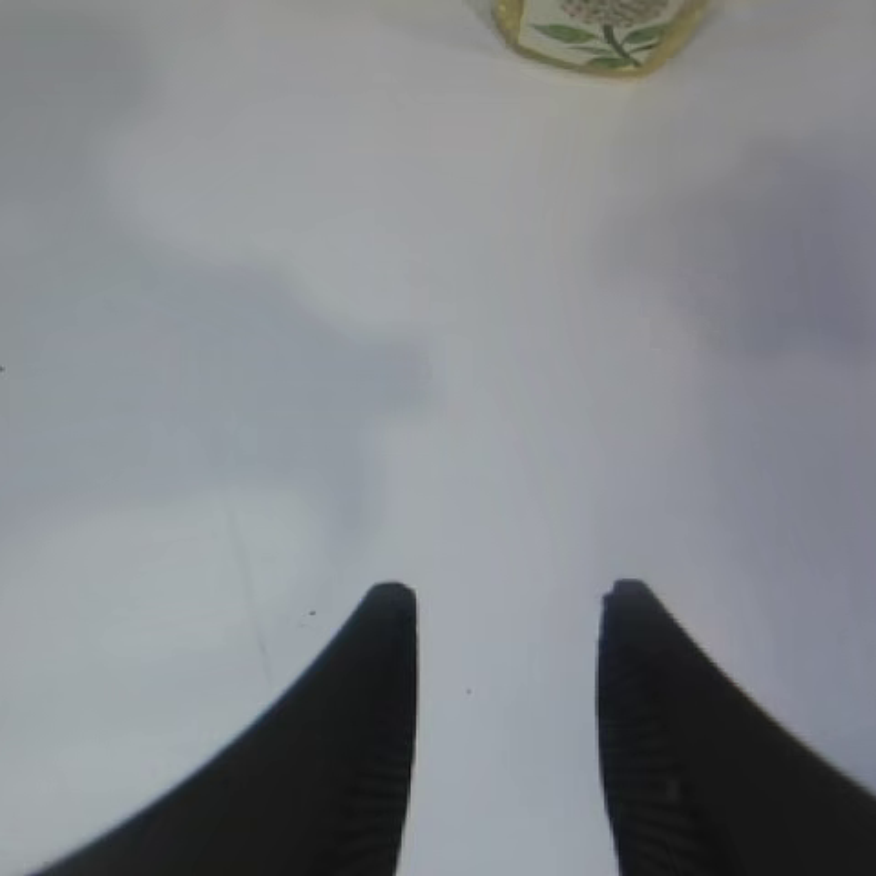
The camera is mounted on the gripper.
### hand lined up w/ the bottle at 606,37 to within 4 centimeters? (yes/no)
No

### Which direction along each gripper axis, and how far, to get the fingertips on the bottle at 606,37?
Right by 2.9 centimeters / up by 7.9 centimeters / forward by 16.8 centimeters

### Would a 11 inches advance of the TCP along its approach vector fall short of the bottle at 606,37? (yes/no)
No

